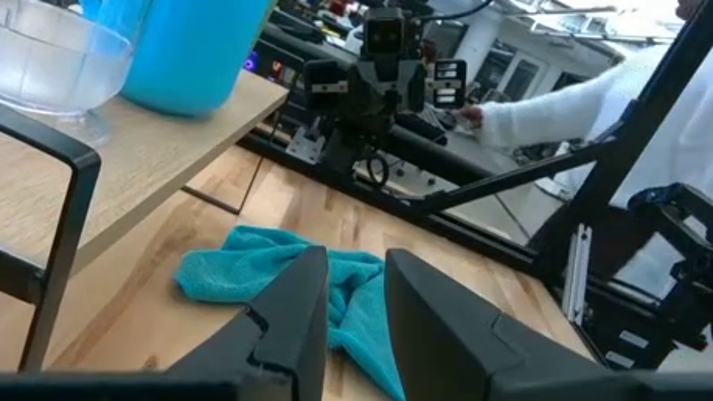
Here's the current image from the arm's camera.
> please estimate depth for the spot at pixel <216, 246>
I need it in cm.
53.6
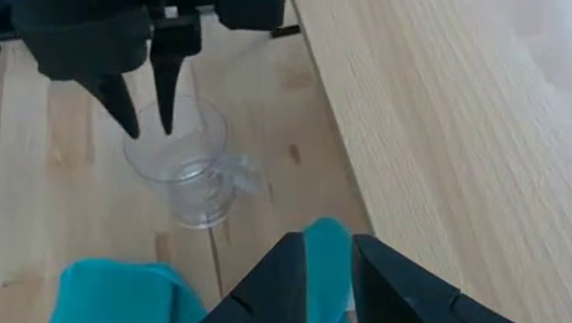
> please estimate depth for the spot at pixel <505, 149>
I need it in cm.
23.4
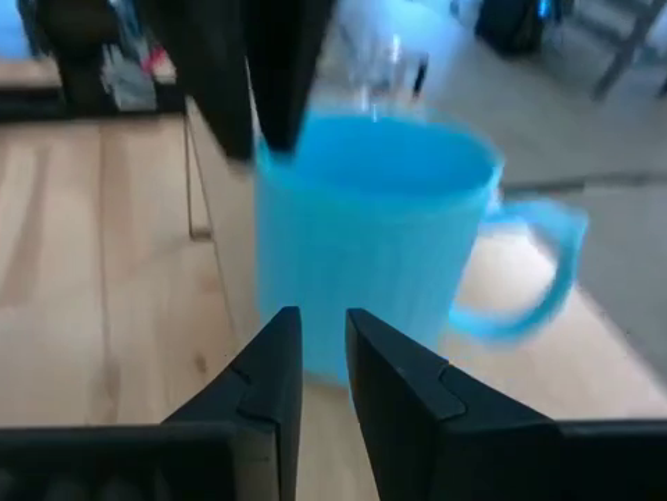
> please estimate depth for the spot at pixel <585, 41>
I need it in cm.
375.5
